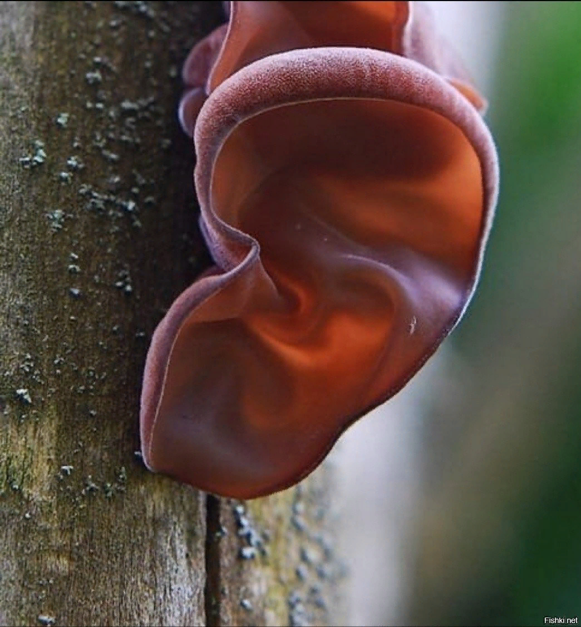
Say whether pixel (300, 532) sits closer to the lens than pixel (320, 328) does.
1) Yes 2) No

2

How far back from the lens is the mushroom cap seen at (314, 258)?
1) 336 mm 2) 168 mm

2

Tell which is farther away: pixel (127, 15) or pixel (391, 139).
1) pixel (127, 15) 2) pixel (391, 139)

1

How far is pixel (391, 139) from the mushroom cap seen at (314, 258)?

18 mm

